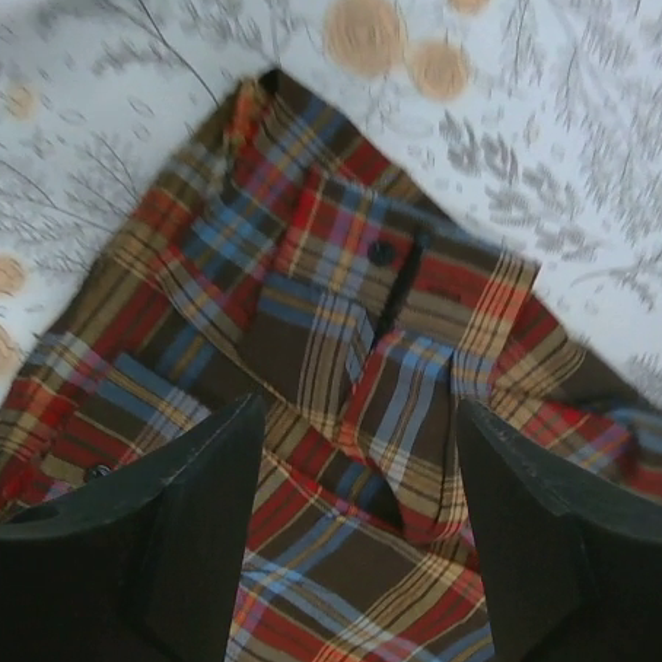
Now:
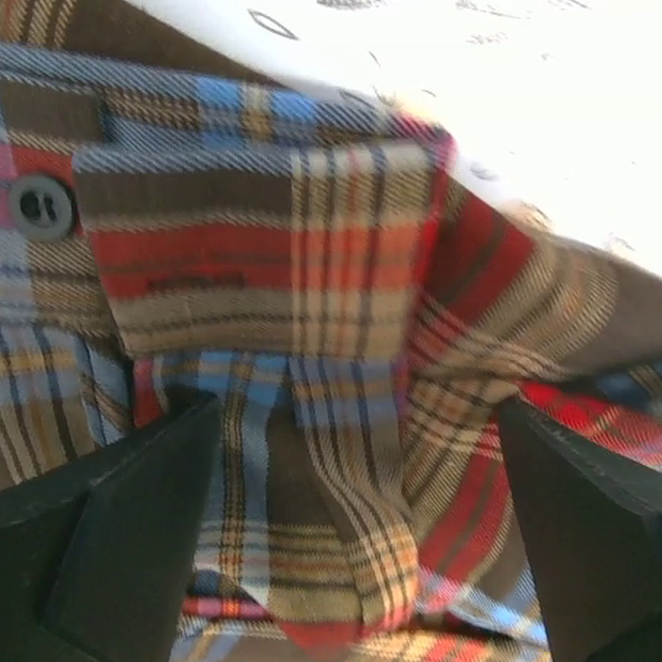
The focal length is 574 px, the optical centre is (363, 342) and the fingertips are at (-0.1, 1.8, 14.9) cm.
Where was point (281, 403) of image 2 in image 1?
[440, 378]
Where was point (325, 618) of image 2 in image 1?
[421, 512]
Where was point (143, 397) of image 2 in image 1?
[376, 355]
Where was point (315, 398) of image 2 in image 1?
[459, 377]
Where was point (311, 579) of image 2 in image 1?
[421, 490]
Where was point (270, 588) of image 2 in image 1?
[399, 487]
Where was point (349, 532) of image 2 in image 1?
[449, 471]
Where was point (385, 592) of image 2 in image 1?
[453, 509]
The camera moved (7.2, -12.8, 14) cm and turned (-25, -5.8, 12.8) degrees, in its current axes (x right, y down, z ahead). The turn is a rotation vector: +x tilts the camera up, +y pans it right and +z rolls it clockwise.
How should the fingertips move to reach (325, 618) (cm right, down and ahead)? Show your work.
Same point in image 1: (421, 512)
Lens distortion: small
Without the rotation = (421, 512) rotated by (25, 5.8, -12.8) degrees = (487, 235)
Parallax in y = 235 − 618 = -383 px
Pixels from centre = 235 − 342 = -107 px
Depth = (focal length × move down − pixels from centre × move ahead) ÷ parallax = (574 × (-12.8) − (-107) × 14) ÷ (-383) = (-7347.2 − (-1498)) ÷ (-383) = -5849.2 ÷ (-383) = 15.3 cm
Right of the camera = (x − centre x) × depth ÷ focal length = (325 − 363) × 15.3 ÷ 574 = -1.0 cm
Down from the camera = (y − centre y) × depth ÷ focal length = (618 − 342) × 15.3 ÷ 574 = 7.4 cm
From the fingertips = (right, down, depth) − fingertips = (-1.0, 7.4, 15.3) − (-0.1, 1.8, 14.9) = (-0.9, 5.6, 0.4) cm
Is that point where the fingertips would close? no
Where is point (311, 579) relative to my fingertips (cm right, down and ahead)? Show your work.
Same point in image 1: (421, 490)
Lens distortion: small
Without the rotation = (421, 490) rotated by (25, 5.8, -12.8) degrees = (483, 214)
Parallax in y = 214 − 579 = -365 px
Pixels from centre = 214 − 342 = -128 px
Depth = (focal length × move down − pixels from centre × move ahead) ÷ parallax = (574 × (-12.8) − (-128) × 14) ÷ (-365) = (-7347.2 − (-1792)) ÷ (-365) = -5555.2 ÷ (-365) = 15.2 cm
Right of the camera = (x − centre x) × depth ÷ focal length = (311 − 363) × 15.2 ÷ 574 = -1.4 cm
Down from the camera = (y − centre y) × depth ÷ focal length = (579 − 342) × 15.2 ÷ 574 = 6.3 cm
From the fingertips = (right, down, depth) − fingertips = (-1.4, 6.3, 15.2) − (-0.1, 1.8, 14.9) = (-1.3, 4.5, 0.3) cm
Is that point where the fingertips would close? no
